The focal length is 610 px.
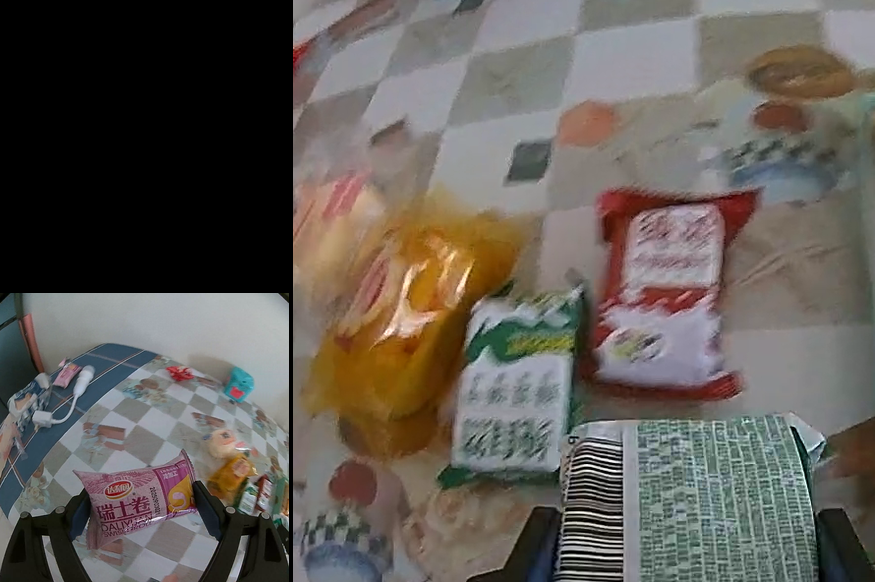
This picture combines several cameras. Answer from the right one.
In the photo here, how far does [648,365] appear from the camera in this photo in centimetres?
19.2

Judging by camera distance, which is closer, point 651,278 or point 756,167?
point 651,278

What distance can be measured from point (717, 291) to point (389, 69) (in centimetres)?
27.9

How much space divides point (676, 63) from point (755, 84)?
0.141ft

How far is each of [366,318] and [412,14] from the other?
279 millimetres

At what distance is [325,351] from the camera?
217 millimetres

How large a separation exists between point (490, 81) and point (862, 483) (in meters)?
0.273

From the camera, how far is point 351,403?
21.1 centimetres

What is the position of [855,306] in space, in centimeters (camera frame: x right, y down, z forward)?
(9.8, 0.4, 20.5)

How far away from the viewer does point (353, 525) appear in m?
0.224

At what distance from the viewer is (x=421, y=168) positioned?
0.304 meters

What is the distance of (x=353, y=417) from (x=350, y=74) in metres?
0.264

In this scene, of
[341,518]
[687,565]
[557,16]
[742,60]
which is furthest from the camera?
[557,16]

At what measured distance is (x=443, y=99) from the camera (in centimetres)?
32.7

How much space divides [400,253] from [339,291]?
2.15 inches

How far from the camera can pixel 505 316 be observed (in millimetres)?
215

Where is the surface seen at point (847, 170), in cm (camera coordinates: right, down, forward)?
(10.8, -5.3, 23.3)

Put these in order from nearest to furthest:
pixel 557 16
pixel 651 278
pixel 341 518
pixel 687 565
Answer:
pixel 687 565
pixel 651 278
pixel 341 518
pixel 557 16

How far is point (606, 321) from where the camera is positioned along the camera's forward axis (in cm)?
20.3

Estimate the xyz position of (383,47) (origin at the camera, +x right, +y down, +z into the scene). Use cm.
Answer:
(-14.2, -16.9, 38.1)

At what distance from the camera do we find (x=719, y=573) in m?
0.096

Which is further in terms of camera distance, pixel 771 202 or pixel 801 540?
pixel 771 202

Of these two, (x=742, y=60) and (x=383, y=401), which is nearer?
(x=383, y=401)
